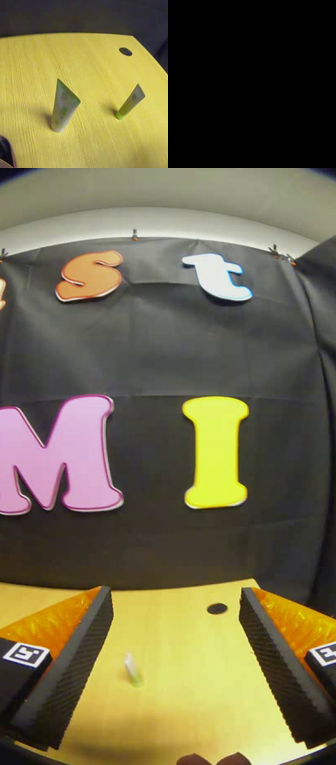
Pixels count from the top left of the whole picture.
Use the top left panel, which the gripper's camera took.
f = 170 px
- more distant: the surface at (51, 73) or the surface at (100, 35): the surface at (100, 35)
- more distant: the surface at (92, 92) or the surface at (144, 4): the surface at (144, 4)
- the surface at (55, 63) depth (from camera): 484 mm
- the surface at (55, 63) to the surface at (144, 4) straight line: 400 mm
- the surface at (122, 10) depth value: 553 mm
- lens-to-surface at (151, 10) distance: 547 mm
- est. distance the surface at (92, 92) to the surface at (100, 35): 335 mm
